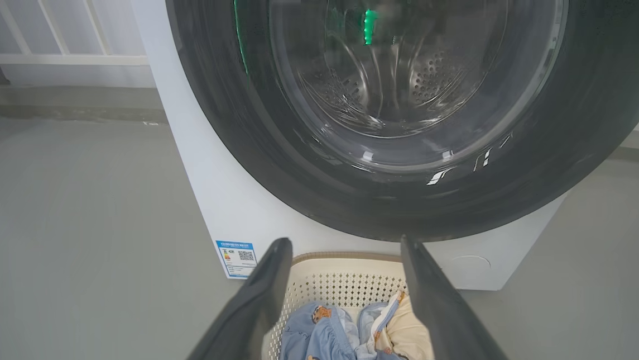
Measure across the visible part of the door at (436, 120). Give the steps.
Physical size ≈ 48.9 cm
Edge pixels: (209, 120), (638, 120)
Size in pixels = 638 - 209 = 429 px
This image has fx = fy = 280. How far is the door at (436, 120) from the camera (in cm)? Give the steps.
Depth = focal length · physical size / size in pixels = 280 · 48.9 / 429 = 31.9 cm
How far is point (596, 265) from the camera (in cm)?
69.4
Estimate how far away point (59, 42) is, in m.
0.994
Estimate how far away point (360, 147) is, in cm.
40.9
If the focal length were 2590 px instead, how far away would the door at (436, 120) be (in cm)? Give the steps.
Depth = focal length · physical size / size in pixels = 2590 · 48.9 / 429 = 295.2 cm
